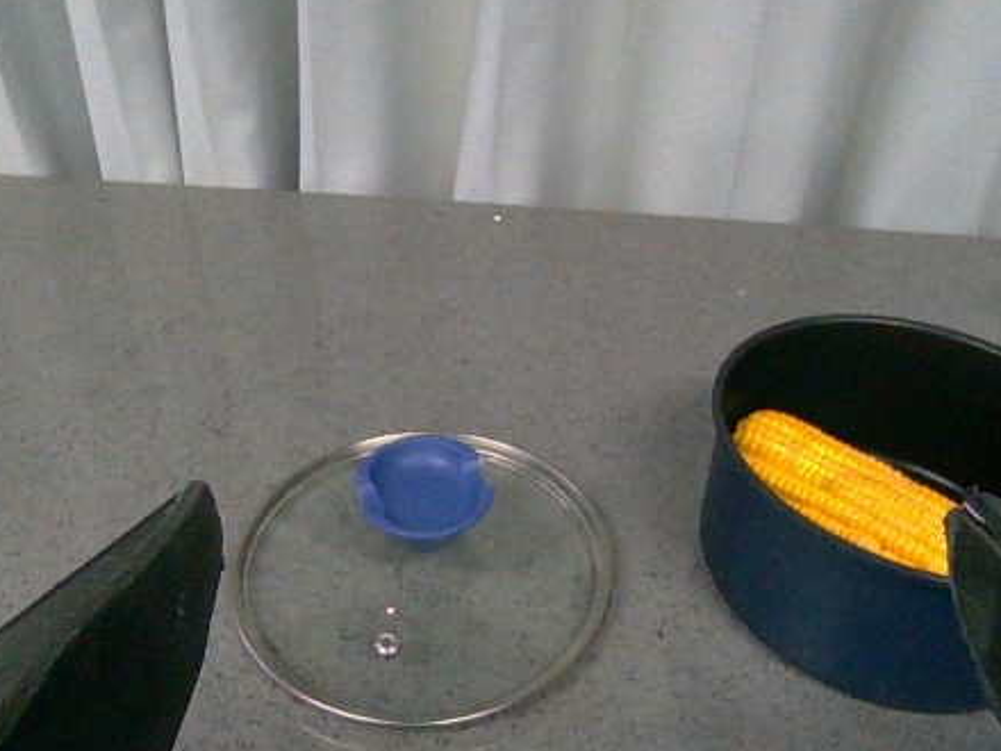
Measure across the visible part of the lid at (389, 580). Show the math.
Actual size ≈ 16.5 cm
Edge pixels: (237, 580), (610, 580)
Size in pixels = 610 - 237 = 373 px
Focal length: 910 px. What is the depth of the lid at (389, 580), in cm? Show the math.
Depth = focal length * actual size / size in pixels = 910 * 16.5 / 373 = 40.3 cm
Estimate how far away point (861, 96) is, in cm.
69.4
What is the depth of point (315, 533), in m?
0.427
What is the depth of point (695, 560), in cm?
41.8
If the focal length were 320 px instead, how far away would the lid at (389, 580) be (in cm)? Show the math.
Depth = focal length * actual size / size in pixels = 320 * 16.5 / 373 = 14.2 cm
